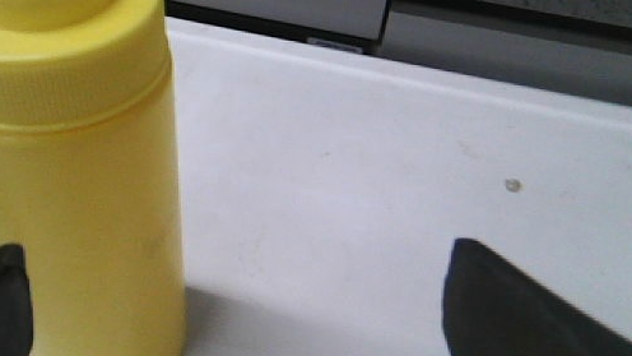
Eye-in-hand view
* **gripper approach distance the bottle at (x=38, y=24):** 1.6 in
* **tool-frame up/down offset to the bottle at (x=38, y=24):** 1.6 in up
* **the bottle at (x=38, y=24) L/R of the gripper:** left
